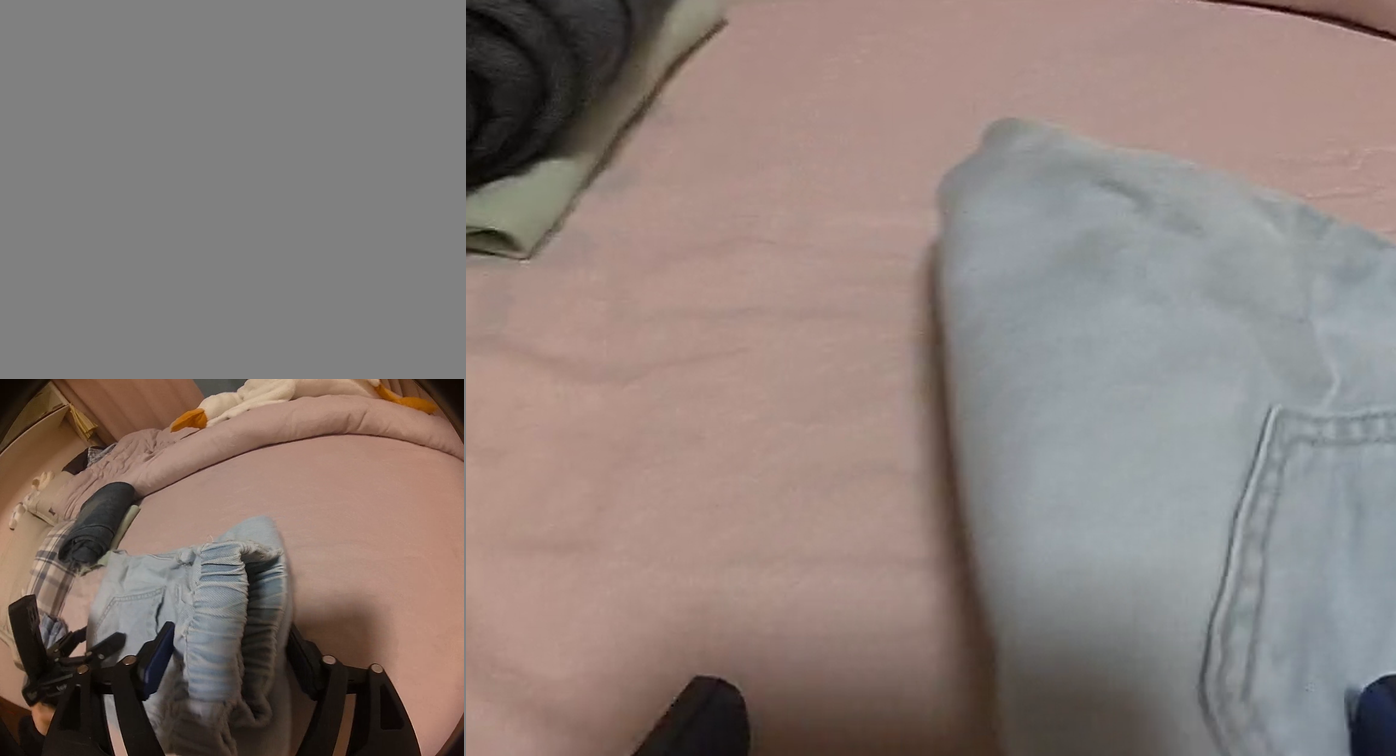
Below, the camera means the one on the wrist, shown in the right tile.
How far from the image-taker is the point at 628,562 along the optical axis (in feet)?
0.430

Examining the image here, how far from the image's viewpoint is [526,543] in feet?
0.439

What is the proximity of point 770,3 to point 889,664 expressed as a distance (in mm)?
312

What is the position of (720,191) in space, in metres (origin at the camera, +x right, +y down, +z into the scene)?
(-0.065, -0.057, 0.215)

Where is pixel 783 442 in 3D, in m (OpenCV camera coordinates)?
(-0.031, 0.012, 0.150)

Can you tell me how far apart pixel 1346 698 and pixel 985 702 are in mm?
58

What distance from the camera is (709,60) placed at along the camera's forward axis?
0.922ft

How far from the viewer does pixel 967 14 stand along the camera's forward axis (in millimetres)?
303

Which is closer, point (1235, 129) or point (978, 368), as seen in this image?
point (978, 368)

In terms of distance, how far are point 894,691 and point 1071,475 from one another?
46 mm

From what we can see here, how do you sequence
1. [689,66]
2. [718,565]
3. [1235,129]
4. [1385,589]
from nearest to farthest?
[1385,589] < [718,565] < [1235,129] < [689,66]

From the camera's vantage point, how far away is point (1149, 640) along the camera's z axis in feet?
0.314

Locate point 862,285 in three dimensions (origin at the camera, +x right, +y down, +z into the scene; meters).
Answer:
(-0.017, -0.023, 0.183)

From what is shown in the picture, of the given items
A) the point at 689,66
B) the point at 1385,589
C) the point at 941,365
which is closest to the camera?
the point at 1385,589

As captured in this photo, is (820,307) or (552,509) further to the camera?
(820,307)

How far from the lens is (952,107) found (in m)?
0.244

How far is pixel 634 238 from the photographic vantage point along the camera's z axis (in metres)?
0.201

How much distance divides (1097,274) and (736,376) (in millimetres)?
81

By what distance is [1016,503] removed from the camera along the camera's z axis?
11.3 cm

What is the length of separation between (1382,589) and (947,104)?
0.204 m

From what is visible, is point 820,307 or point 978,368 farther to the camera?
point 820,307

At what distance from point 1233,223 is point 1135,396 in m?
0.056

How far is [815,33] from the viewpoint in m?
0.292
